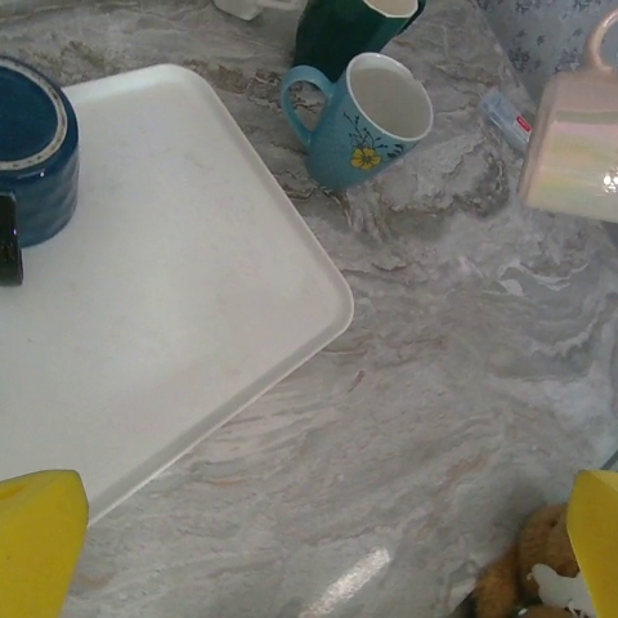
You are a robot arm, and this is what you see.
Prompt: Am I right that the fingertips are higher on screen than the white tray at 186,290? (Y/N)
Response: N.

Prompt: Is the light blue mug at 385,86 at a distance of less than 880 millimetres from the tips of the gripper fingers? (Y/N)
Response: Y

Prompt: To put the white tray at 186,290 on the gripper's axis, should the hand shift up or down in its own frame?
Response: In the end effector's frame, the vertical direction toward the white tray at 186,290 is down.

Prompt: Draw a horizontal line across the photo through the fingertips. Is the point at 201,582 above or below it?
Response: In the photo, the point at 201,582 is below the fingertips.

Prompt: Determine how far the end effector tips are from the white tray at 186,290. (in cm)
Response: I'd put it at 30.5 centimetres.

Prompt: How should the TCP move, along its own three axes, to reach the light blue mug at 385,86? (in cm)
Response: You'd move 5.1 centimetres right, 5.8 centimetres up and 40.1 centimetres forward.

